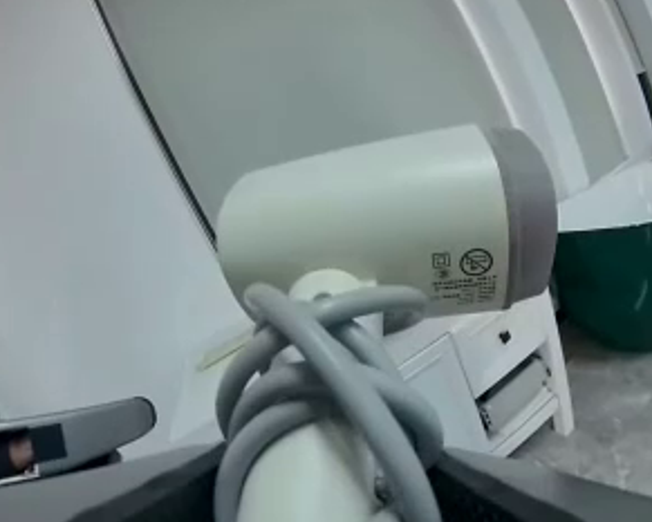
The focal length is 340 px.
depth excess of the dryer at (379,236) over point (395,390): 3 cm.
distance from camera to point (99,108): 98 cm.
camera range to point (283,408): 9 cm.
Euclidean distance the dryer at (379,236) to point (283,408): 6 cm.
